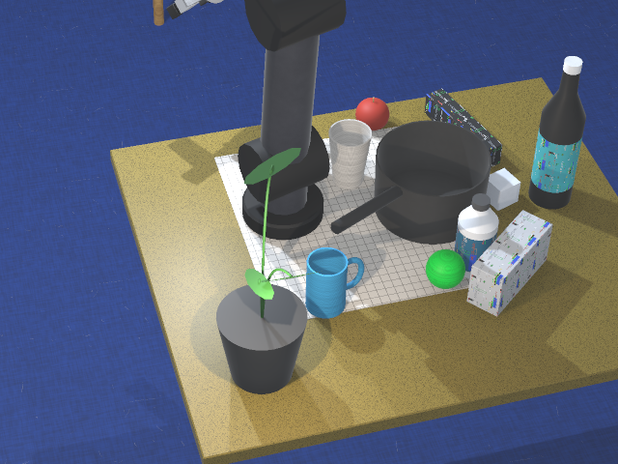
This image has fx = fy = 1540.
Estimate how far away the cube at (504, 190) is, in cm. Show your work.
True size ~ 6.2 cm
Endpoints: (496, 172), (510, 204)
Size in pixels = sqrt((510 - 496)**2 + (204 - 172)**2) = 35 px
Depth = focal length * true size / size in pixels = 1540 * 6.2 / 35 = 272.8 cm
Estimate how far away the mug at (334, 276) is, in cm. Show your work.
True size ~ 11.2 cm
Endpoints: (333, 316), (335, 249)
Size in pixels = sqrt((335 - 333)**2 + (316 - 249)**2) = 67 px
Depth = focal length * true size / size in pixels = 1540 * 11.2 / 67 = 257.4 cm
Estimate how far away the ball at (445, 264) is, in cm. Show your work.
True size ~ 6.4 cm
Endpoints: (445, 249), (445, 288)
Size in pixels = 288 - 249 = 39 px
Depth = focal length * true size / size in pixels = 1540 * 6.4 / 39 = 252.7 cm
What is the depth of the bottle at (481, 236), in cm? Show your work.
True size ~ 6.4 cm
Endpoints: (457, 233), (495, 238)
Size in pixels = sqrt((495 - 457)**2 + (238 - 233)**2) = 38 px
Depth = focal length * true size / size in pixels = 1540 * 6.4 / 38 = 259.4 cm
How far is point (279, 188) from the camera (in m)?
2.587
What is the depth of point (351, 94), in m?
4.140
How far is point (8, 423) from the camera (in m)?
3.303
